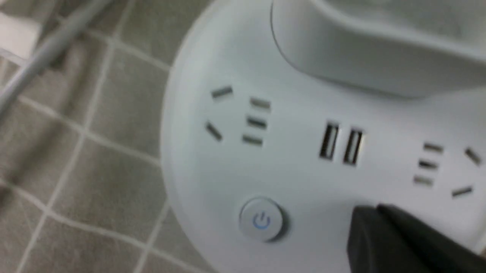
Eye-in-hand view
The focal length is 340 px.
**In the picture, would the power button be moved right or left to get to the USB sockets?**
right

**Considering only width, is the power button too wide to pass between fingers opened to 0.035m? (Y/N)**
N

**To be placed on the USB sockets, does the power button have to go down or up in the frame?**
up

